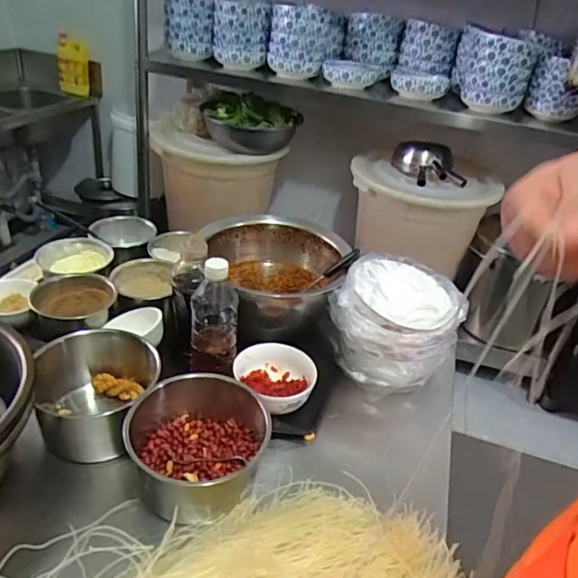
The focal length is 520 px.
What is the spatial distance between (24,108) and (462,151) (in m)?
1.62

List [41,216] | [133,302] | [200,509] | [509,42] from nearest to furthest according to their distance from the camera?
1. [200,509]
2. [133,302]
3. [509,42]
4. [41,216]

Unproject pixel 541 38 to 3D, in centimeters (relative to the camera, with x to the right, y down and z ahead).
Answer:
(73.6, -72.9, 151.3)

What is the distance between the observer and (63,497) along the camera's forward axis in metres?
0.64

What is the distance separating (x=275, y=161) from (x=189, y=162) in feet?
0.98

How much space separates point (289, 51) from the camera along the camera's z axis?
61.73 inches

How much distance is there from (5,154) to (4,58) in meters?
0.49

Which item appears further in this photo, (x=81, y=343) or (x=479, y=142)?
(x=479, y=142)

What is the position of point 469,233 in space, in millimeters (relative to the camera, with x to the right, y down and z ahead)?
(612, -188, 1758)

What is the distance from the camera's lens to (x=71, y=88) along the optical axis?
7.202 feet

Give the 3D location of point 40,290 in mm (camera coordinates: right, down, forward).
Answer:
(-413, 2, 864)

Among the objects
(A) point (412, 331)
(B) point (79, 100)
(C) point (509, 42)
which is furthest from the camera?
(B) point (79, 100)

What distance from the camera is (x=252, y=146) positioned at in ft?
5.61

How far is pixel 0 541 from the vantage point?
1.927 feet

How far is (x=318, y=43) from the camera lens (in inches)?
61.19

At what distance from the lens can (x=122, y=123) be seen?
2.05 meters

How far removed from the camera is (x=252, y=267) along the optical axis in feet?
3.34

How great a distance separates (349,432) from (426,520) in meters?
0.24

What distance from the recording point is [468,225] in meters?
1.73

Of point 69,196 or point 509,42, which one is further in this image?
point 69,196

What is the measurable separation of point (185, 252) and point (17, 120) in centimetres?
148.5

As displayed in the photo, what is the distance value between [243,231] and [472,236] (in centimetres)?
105.6

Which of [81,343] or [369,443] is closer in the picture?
[81,343]
